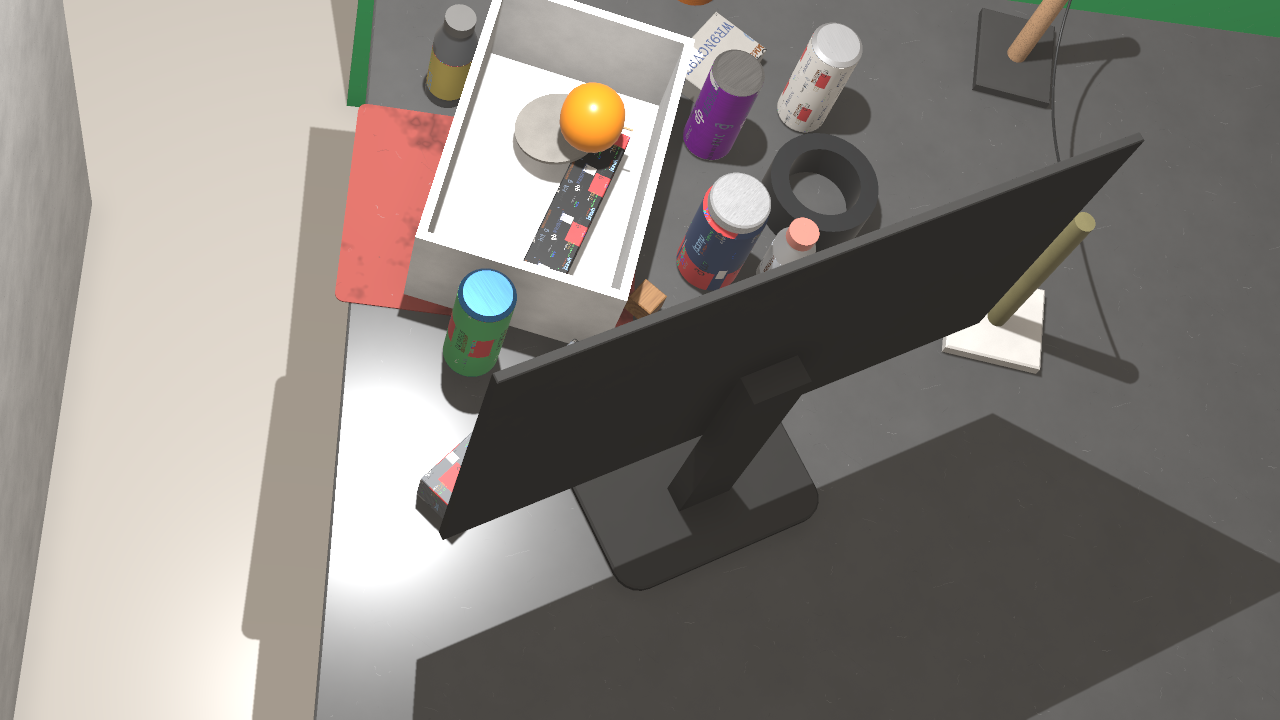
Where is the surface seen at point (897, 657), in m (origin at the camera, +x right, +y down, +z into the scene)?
(0.241, 0.279, 1.679)

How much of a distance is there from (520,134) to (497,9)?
12.8 centimetres

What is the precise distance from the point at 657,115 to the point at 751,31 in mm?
170

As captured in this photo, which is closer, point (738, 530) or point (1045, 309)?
point (738, 530)

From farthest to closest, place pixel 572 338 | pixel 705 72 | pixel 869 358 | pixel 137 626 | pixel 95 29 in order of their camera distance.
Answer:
pixel 95 29 → pixel 137 626 → pixel 705 72 → pixel 572 338 → pixel 869 358

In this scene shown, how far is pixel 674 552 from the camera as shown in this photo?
1664 mm

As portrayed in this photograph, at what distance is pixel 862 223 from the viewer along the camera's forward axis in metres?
1.810

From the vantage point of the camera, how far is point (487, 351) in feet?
5.406

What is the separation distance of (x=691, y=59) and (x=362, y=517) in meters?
0.599

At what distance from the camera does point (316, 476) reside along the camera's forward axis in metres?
2.411

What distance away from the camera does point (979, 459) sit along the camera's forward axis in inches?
70.09

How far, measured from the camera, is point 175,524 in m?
2.345

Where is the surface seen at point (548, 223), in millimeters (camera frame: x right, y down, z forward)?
(-89, -133, 1738)

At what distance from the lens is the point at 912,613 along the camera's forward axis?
170.0 cm

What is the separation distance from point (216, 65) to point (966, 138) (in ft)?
3.976

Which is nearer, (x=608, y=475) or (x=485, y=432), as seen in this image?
(x=485, y=432)

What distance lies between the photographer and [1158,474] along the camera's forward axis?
1.816 m
